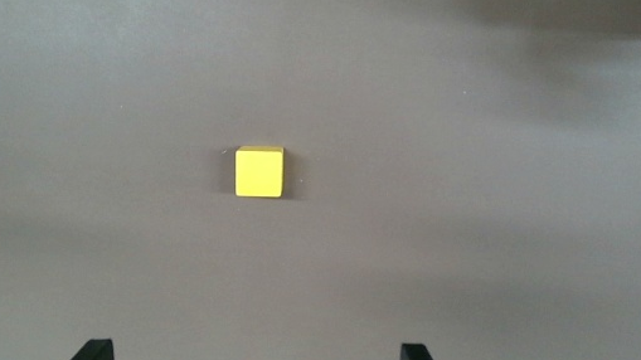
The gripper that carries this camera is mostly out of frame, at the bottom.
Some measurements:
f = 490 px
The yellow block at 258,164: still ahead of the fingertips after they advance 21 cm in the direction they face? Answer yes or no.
Yes.
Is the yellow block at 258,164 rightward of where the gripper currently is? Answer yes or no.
No.
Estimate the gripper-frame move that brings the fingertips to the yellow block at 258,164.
2.4 cm left, 3.3 cm up, 36.7 cm forward.
